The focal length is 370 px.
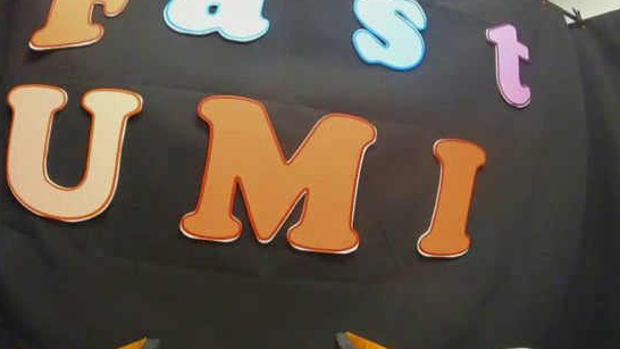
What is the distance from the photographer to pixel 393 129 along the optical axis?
765 mm

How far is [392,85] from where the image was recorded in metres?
0.78

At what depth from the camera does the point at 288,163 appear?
27.30 inches

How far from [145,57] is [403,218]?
0.66 meters

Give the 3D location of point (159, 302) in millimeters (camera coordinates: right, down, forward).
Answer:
(-290, 294, 635)

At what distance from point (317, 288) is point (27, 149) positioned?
0.68 meters

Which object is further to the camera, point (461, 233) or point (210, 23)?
point (461, 233)

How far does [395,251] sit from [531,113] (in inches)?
24.41

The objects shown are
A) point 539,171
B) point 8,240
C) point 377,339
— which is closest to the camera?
point 8,240

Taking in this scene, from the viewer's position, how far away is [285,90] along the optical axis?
71.7 centimetres

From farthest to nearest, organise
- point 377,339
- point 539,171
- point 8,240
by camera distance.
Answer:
point 539,171
point 377,339
point 8,240

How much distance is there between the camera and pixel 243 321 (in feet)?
2.21

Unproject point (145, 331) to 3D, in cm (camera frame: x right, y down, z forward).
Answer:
(-32.5, 37.3, 62.9)

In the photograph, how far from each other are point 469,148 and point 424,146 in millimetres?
130

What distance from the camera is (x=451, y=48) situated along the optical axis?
85.2cm

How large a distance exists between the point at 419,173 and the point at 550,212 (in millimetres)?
491

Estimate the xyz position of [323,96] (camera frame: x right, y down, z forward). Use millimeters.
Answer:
(31, -182, 734)

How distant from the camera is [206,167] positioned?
2.159 feet

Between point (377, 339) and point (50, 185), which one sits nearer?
point (50, 185)

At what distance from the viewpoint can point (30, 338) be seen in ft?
1.91

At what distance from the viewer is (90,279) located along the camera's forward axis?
23.81 inches

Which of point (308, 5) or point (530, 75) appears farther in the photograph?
point (530, 75)

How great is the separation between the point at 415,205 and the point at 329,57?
0.40 meters
